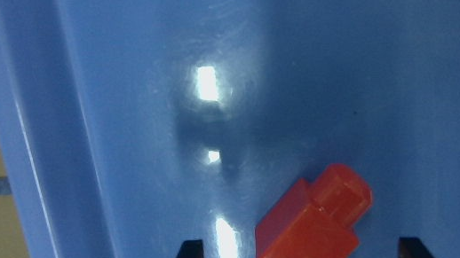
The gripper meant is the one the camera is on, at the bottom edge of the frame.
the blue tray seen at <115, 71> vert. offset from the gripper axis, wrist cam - up by 7 cm
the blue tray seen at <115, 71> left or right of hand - left
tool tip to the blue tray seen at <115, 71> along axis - 4 cm
